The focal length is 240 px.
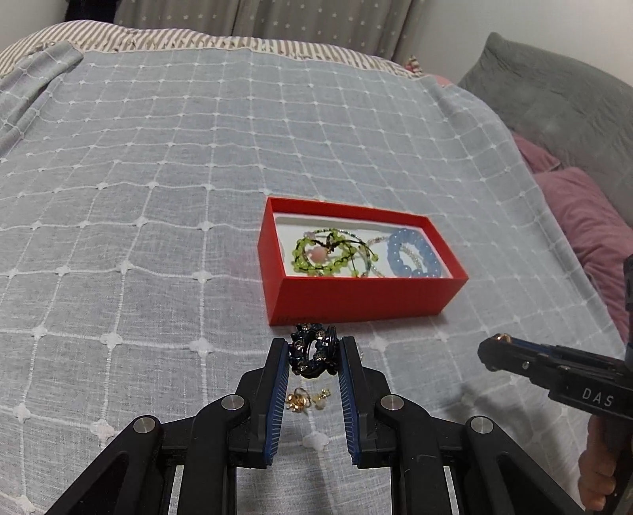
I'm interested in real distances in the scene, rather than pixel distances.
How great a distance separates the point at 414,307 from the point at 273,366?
19.0cm

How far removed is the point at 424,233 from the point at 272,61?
2.053 ft

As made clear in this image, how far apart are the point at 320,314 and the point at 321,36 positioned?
92.92 inches

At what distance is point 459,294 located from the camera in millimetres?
315

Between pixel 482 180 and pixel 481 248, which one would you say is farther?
pixel 482 180

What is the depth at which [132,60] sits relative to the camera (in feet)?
1.629

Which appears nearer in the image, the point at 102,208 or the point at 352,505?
the point at 352,505

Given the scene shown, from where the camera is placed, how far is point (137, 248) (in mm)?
236

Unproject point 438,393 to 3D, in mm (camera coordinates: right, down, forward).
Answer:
(104, 109, 214)

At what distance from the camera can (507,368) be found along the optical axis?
15.4 centimetres

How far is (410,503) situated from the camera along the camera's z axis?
42 millimetres

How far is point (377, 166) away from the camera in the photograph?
0.516m

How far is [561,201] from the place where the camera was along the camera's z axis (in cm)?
57.8

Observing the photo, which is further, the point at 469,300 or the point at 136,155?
the point at 136,155

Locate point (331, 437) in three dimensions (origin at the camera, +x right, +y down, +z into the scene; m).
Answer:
(0.010, 0.118, 0.173)

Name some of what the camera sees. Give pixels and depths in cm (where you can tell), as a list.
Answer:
- green bead bracelet (320, 253)
- grey cushion (554, 103)
- red box (356, 295): 21.8 cm
- black jewelled ring (312, 352)
- gold earring (306, 398): 18.9 cm
- blue bead bracelet (414, 253)

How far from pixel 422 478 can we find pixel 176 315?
0.204 meters

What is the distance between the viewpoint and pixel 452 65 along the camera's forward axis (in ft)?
4.752
